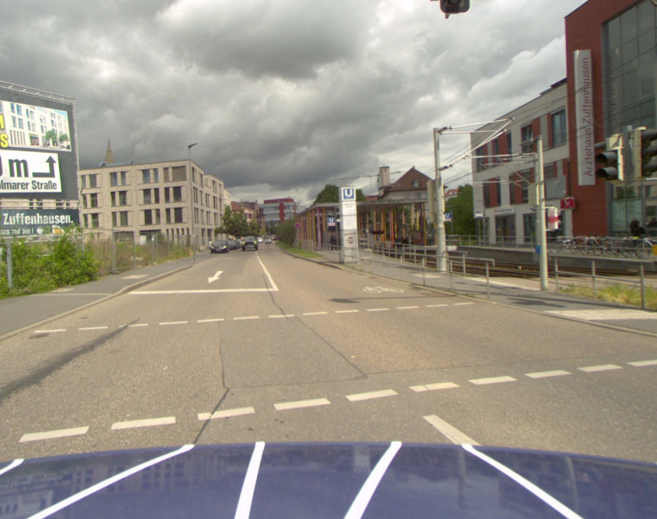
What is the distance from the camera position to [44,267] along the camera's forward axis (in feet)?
38.3

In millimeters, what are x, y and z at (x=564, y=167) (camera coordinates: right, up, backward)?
(17409, 7154, -34015)

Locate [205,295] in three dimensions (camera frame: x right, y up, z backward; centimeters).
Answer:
(-378, -107, -1162)

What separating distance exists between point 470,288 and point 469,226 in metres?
56.7

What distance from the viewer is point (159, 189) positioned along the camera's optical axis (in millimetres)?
61531

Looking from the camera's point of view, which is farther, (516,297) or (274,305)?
(516,297)

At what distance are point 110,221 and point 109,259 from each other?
52.1 metres

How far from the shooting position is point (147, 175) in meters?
63.4

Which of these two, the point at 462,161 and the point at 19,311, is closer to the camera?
the point at 19,311

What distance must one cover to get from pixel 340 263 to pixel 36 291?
15.1 meters

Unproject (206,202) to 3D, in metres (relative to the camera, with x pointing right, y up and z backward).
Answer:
(-23.11, 10.47, -71.24)

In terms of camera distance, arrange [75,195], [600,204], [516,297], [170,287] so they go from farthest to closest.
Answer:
1. [600,204]
2. [75,195]
3. [170,287]
4. [516,297]

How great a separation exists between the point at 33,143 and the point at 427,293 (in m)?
15.0

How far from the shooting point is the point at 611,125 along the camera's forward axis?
94.4ft

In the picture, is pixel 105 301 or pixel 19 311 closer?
pixel 19 311

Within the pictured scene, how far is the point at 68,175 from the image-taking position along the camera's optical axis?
48.5 ft

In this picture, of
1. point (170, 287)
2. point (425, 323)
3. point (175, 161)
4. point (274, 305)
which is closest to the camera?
point (425, 323)

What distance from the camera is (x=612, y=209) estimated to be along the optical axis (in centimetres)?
2914

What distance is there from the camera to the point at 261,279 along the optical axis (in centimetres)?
1612

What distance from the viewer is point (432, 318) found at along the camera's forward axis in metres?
8.70

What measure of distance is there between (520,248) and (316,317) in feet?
77.4

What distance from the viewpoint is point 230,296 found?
447 inches

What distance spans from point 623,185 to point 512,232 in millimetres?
35842
